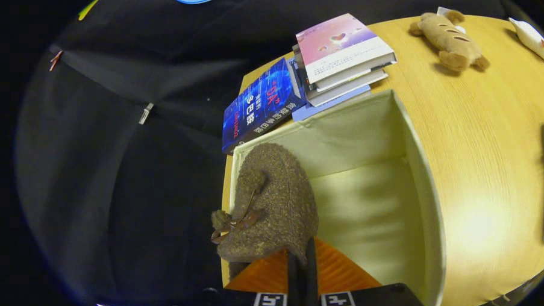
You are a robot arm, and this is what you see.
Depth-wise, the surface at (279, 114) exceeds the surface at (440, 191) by 188mm.
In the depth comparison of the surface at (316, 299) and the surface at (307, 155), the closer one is the surface at (316, 299).
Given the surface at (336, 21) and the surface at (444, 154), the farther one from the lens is the surface at (336, 21).
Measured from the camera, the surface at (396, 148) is 233mm away.
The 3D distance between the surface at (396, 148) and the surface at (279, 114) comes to 238mm.
